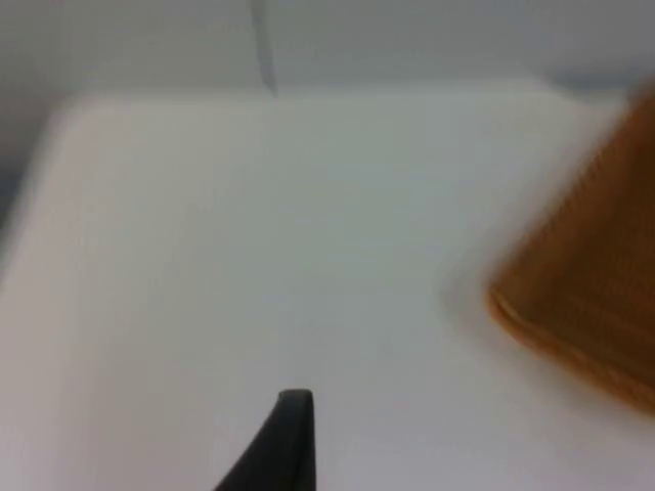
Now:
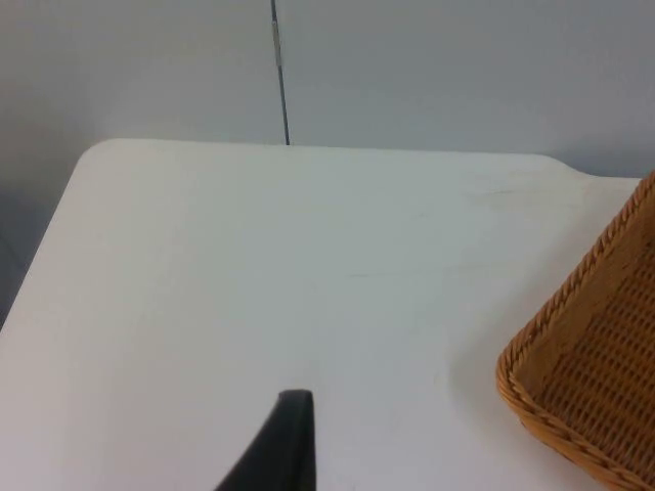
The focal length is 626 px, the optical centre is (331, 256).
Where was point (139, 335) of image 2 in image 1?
[86, 264]
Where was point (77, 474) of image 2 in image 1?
[44, 414]
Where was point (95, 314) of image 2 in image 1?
[36, 248]
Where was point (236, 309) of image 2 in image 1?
[186, 225]
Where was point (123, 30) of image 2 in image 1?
out of view
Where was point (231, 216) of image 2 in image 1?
[167, 124]
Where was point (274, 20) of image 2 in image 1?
out of view
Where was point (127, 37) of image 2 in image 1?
out of view
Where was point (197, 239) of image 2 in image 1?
[132, 154]
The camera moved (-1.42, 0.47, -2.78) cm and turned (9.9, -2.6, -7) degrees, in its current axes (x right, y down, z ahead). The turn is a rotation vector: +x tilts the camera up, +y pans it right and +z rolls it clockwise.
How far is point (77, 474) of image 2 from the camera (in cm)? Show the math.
In image 1: (44, 414)
Lens distortion: small
Without the rotation = (44, 414) rotated by (-9.9, 2.6, 7) degrees = (39, 494)
Parallax in x = 39 − 77 = -38 px
Pixels from centre = 39 − 331 = -292 px
Depth = (focal length × move right − pixels from centre × move ahead) / parallax = (626 × (-1.42) − (-292) × (-2.78)) / (-38) = (-888.92 − 811.76) / (-38) = -1700.68 / (-38) = 44.8 cm
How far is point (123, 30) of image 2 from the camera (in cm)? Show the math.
In image 1: out of view, so can't triangulate
Depth ≈ 56.7 cm
